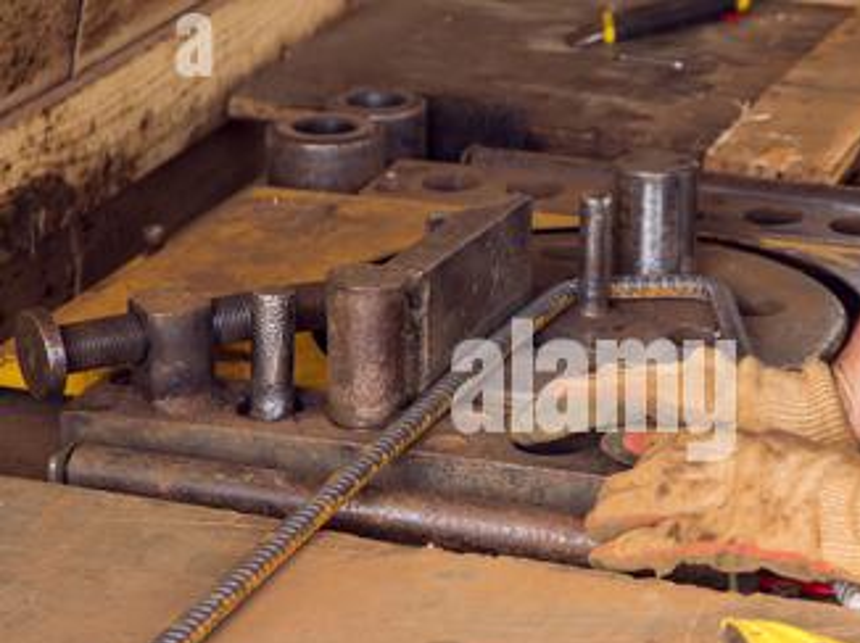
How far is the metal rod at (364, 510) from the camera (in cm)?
198.4
